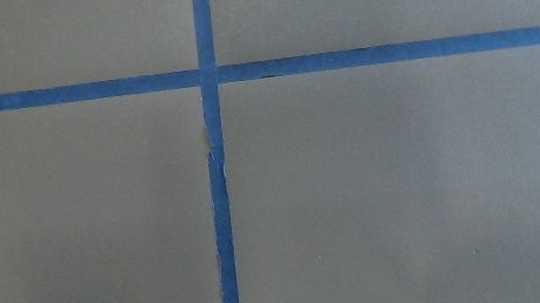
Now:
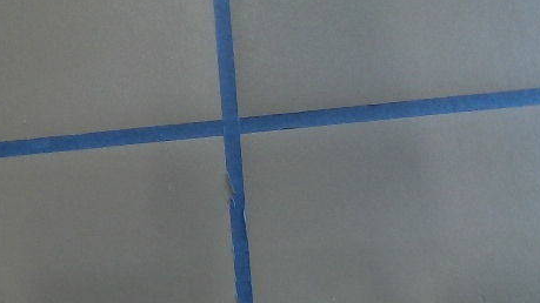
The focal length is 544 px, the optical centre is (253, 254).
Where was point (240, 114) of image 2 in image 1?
[217, 63]
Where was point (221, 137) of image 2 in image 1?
[198, 88]
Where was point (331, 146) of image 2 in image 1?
[314, 94]
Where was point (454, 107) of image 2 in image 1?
[444, 49]
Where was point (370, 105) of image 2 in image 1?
[354, 49]
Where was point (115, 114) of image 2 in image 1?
[86, 66]
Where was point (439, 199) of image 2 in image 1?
[429, 148]
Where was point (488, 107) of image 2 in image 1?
[481, 49]
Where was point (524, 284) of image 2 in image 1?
[519, 237]
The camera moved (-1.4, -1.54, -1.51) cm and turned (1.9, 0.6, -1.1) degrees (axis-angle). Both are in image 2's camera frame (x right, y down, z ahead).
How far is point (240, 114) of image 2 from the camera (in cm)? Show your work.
In image 1: (217, 63)
Lens distortion: small
Corrected for the turn = (217, 63) rotated by (-1.9, -0.6, 1.1) degrees = (215, 82)
Shift in y = 82 - 114 = -32 px
Pixels from centre = 82 - 254 = -172 px
Depth = (focal length · move down - pixels from centre · move ahead) / shift = (544 · (-1.54) - (-172) · (-1.51)) / (-32) = (-837.76 - 259.72) / (-32) = -1097.48 / (-32) = 34.3 cm
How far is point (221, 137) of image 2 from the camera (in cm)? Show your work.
In image 1: (198, 88)
Lens distortion: small
Corrected for the turn = (198, 88) rotated by (-1.9, -0.6, 1.1) degrees = (196, 106)
Shift in y = 106 - 137 = -31 px
Pixels from centre = 106 - 254 = -148 px
Depth = (focal length · move down - pixels from centre · move ahead) / shift = (544 · (-1.54) - (-148) · (-1.51)) / (-31) = (-837.76 - 223.48) / (-31) = -1061.24 / (-31) = 34.2 cm
